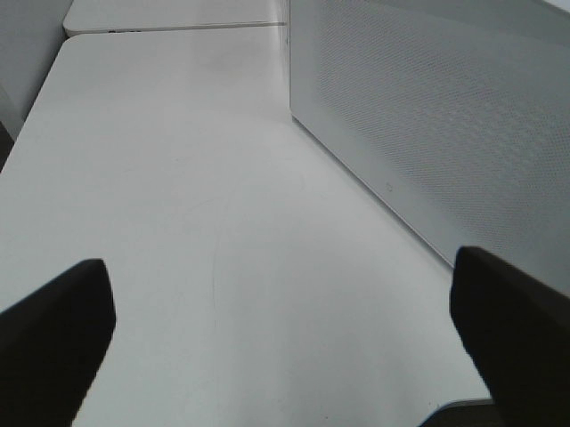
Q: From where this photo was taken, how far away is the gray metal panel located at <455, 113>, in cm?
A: The gray metal panel located at <455, 113> has a depth from the camera of 32.0 cm.
